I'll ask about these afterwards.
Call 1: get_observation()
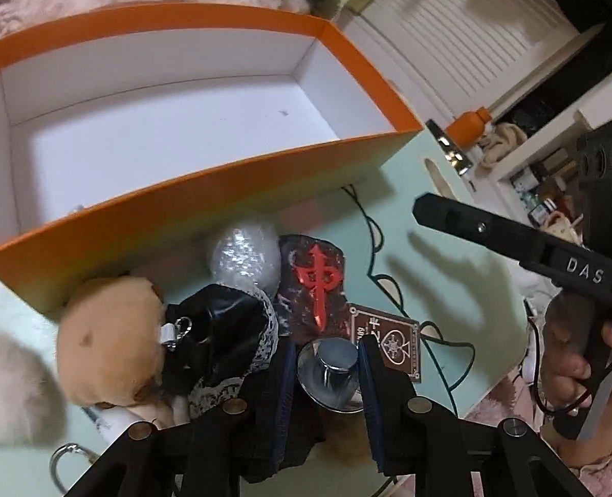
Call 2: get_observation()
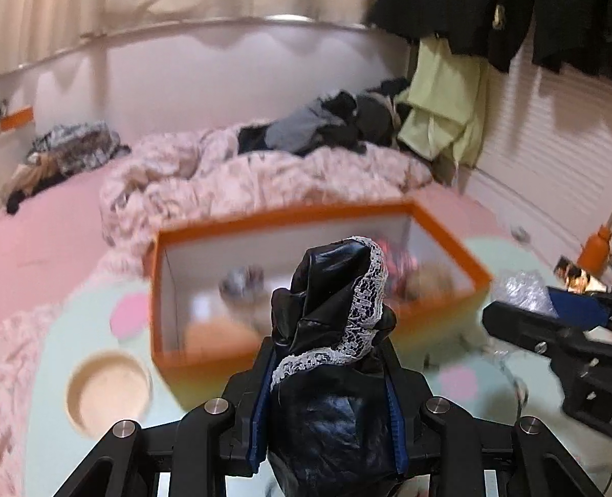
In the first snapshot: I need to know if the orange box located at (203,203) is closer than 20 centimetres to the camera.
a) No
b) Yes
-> b)
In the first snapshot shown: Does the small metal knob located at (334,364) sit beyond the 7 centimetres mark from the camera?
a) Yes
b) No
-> a)
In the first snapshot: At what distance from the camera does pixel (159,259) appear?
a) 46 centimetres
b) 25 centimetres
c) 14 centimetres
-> c)
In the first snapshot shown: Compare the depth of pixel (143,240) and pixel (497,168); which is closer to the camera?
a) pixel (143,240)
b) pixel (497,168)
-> a)
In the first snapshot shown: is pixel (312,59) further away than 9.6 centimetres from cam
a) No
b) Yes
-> b)
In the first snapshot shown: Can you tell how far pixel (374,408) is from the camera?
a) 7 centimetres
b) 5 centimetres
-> a)
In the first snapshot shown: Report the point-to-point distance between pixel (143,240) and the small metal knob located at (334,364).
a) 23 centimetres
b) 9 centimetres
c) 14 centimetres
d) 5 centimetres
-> b)
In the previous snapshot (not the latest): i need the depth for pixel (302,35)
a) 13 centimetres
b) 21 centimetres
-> b)
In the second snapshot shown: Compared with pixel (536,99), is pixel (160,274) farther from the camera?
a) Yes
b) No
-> b)
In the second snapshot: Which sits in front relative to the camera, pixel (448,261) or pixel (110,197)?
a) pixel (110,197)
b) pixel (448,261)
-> b)
